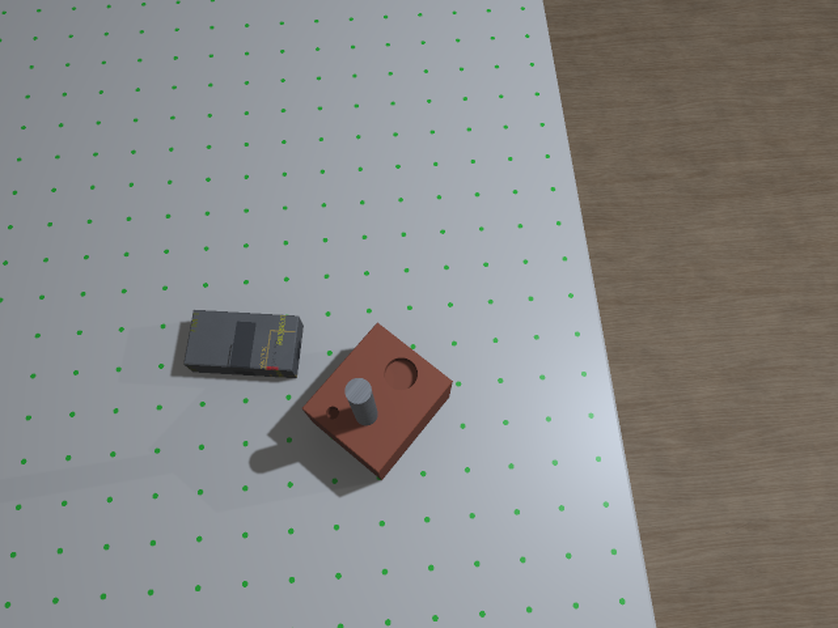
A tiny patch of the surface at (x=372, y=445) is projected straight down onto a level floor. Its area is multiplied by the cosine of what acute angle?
0°
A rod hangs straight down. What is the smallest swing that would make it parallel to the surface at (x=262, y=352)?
90°
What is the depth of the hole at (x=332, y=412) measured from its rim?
9 mm
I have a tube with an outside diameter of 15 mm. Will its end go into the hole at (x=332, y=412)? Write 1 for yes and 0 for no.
0
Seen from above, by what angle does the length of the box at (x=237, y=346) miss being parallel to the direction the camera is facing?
87°
